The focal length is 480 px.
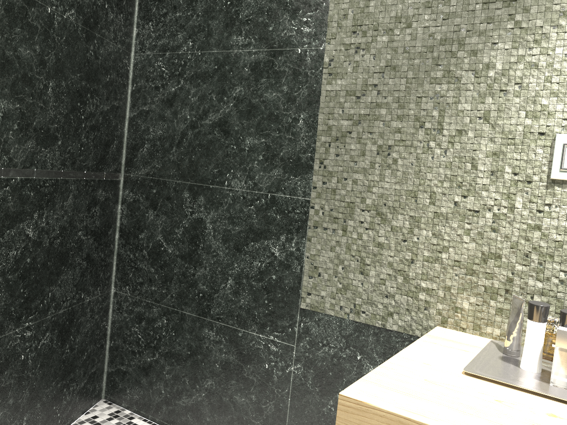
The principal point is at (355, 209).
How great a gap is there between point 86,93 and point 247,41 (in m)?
0.66

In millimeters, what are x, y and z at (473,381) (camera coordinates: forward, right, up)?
(1115, 271, -398)

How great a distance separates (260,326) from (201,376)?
1.27ft

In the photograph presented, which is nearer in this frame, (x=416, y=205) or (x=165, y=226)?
(x=416, y=205)

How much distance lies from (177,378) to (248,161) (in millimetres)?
992

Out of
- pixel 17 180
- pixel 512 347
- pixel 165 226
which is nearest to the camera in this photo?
pixel 512 347

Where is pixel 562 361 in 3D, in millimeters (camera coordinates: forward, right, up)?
(11705, 4999, -3684)

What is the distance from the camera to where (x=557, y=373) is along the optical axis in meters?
11.7

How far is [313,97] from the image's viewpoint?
5.79 ft

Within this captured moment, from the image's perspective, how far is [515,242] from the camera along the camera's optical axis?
144cm

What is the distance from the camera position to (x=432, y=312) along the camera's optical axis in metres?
1.55

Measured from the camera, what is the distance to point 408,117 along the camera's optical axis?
5.22 ft

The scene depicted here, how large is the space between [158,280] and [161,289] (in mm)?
43

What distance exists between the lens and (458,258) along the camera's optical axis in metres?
1.51

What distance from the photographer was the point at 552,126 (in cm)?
139

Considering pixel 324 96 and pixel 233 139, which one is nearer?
pixel 324 96

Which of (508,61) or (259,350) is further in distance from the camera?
(259,350)

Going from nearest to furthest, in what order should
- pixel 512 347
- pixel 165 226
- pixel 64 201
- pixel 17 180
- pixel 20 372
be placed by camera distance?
pixel 512 347 < pixel 17 180 < pixel 20 372 < pixel 64 201 < pixel 165 226

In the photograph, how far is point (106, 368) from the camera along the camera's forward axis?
229cm

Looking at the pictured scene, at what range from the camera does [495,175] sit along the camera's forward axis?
4.80 feet

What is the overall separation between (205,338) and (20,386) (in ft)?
2.10

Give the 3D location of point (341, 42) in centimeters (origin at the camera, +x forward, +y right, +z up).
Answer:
(171, -5, 59)

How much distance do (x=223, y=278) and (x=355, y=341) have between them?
627 millimetres
